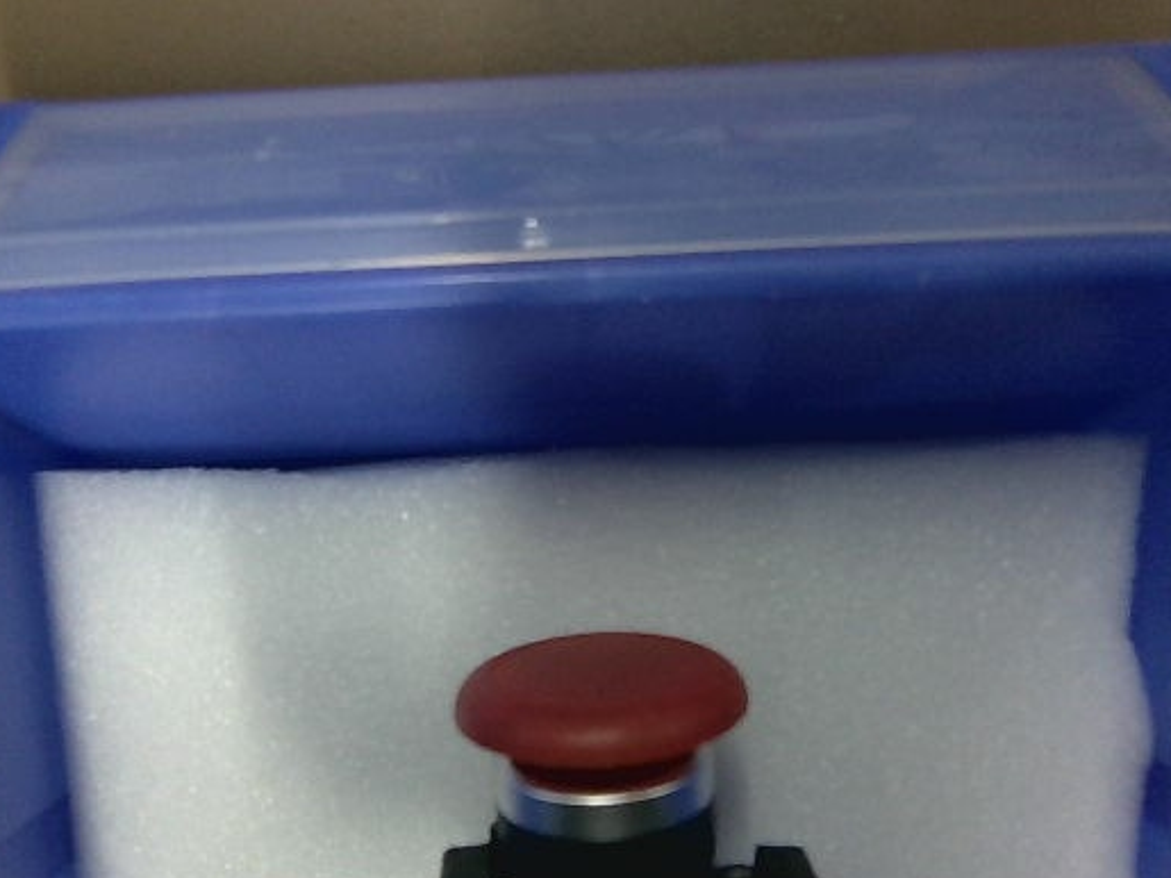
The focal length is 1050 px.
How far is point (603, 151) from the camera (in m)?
0.13
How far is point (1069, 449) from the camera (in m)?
0.16
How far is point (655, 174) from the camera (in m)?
0.13
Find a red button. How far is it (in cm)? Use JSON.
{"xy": [601, 708], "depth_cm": 13.4}
